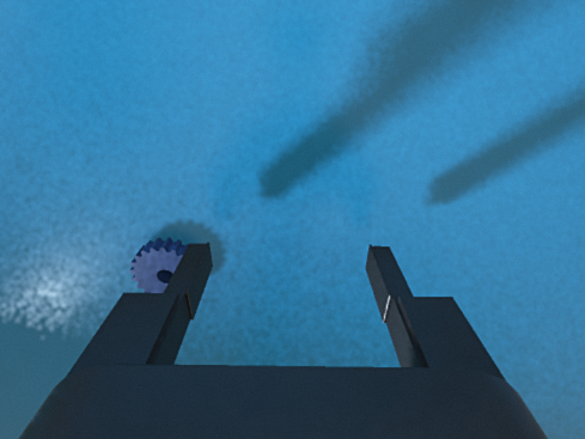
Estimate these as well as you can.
The gear near (154,262) further away than the point at (360,354)?

No.

Judging from the image, how far is the point at (73,7) from the gear near (154,262)? I need it in metres.

0.099 m.

Next, the distance between the point at (360,354) and the point at (29,133). I need it in metres.

0.197 m.

What distance is the point at (73,7) from the camera at? I need it in metres.

0.103 m.

Who's farther from the camera here, the point at (523,238) or the point at (504,354)?

The point at (504,354).

